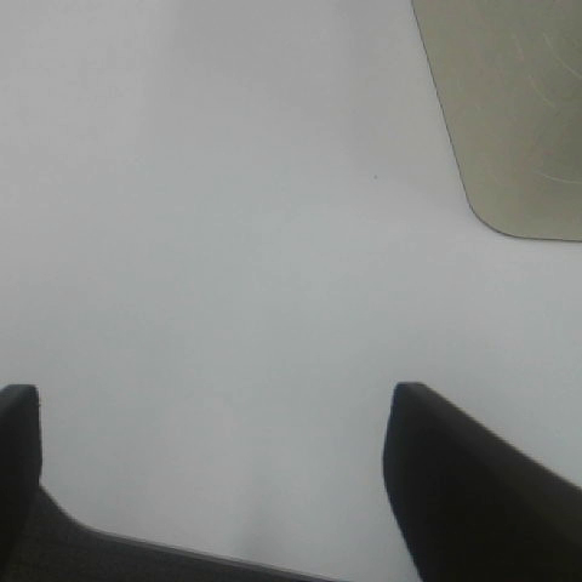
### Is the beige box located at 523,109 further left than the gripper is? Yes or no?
no

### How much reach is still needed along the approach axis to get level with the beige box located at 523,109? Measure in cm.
Looks like 28.5 cm.

